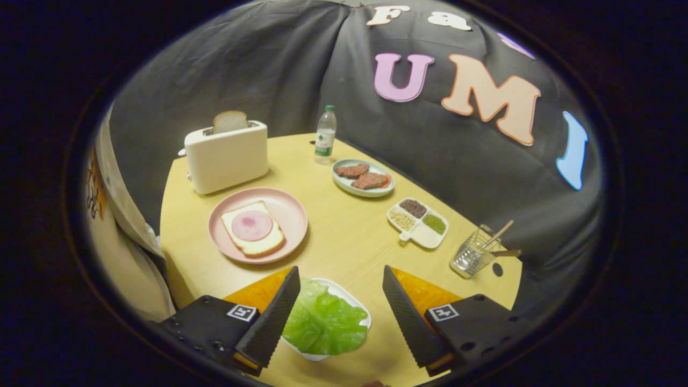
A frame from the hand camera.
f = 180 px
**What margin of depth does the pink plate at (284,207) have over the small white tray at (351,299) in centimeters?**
12.9 cm

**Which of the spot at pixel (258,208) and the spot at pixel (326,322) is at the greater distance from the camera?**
The spot at pixel (258,208)

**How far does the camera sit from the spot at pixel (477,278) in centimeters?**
29.8 cm

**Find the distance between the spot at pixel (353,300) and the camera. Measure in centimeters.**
24.3 cm

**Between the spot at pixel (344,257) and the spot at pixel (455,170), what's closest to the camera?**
The spot at pixel (344,257)

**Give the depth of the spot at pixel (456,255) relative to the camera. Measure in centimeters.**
32.2 cm

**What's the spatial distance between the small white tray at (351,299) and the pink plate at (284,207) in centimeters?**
25.7 cm

